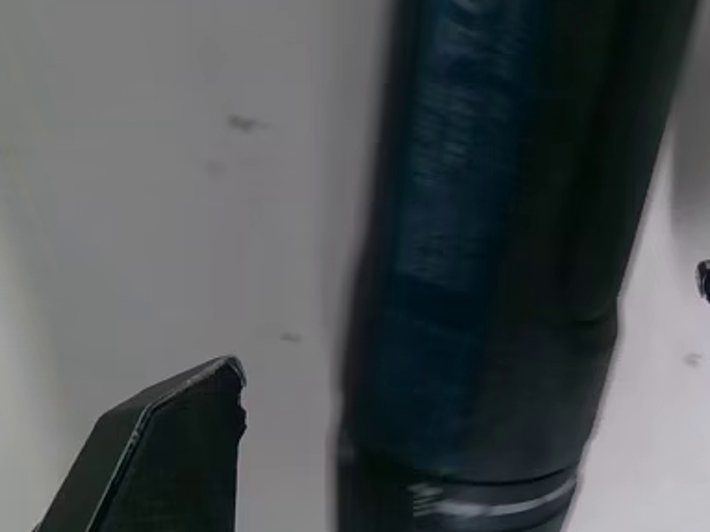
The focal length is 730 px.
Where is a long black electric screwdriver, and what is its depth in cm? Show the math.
Pixel: (481, 494)
Edges: (375, 195), (627, 257)
Size in pixels = sqrt((627 - 375)^2 + (257 - 195)^2) = 260 px
Physical size ≈ 3.2 cm
Depth = focal length * physical size / size in pixels = 730 * 3.2 / 260 = 9.0 cm
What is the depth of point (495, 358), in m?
0.090
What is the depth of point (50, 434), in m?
0.137
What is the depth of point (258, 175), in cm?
10.9
